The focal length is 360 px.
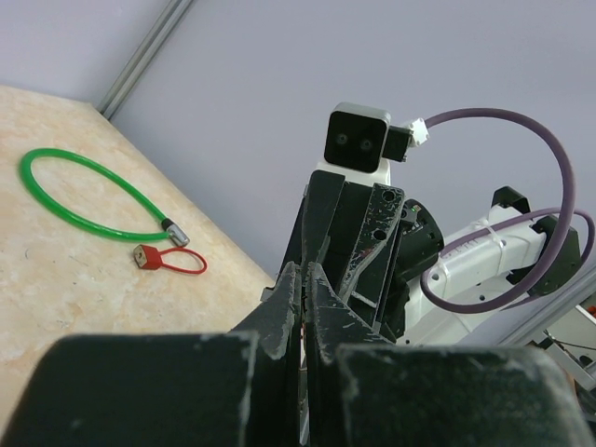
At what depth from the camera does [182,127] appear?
83.6 cm

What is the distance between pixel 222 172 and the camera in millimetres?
834

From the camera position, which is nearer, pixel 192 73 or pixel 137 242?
pixel 137 242

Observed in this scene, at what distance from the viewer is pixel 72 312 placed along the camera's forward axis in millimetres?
385

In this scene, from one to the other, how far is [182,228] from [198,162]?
0.21 meters

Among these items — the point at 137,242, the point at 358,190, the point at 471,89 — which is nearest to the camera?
the point at 358,190

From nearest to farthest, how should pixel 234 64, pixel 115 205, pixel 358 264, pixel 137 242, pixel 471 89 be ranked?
1. pixel 358 264
2. pixel 137 242
3. pixel 115 205
4. pixel 471 89
5. pixel 234 64

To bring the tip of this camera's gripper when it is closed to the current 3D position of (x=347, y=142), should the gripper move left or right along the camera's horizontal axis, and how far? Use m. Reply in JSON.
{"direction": "right", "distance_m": 0.031}

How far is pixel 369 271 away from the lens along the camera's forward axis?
22.4 cm

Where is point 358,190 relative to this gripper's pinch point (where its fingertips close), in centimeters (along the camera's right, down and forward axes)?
(3.6, -4.1, 9.3)

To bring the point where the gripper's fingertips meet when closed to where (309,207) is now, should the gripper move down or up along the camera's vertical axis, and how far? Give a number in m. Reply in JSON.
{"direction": "up", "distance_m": 0.030}

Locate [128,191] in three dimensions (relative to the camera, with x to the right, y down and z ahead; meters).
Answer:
(-0.311, -0.058, 0.647)

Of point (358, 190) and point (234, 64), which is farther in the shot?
point (234, 64)

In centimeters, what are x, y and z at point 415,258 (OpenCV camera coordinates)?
(10.2, 3.1, 32.7)

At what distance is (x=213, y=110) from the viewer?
81.6cm

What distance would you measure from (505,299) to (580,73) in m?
0.52

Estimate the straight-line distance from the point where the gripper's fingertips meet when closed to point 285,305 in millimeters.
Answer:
51

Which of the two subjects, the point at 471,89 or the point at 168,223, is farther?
the point at 471,89

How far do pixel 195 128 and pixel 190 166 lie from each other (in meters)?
0.09

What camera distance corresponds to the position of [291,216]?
818 millimetres

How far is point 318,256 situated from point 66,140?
2.054 ft

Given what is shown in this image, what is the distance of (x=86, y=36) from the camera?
0.68 m

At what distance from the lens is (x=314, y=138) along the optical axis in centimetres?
78.4

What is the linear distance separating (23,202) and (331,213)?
1.418 ft

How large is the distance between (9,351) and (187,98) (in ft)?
2.12

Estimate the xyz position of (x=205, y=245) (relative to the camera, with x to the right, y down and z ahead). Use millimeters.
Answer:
(-189, 41, 703)

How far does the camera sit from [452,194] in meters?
0.75
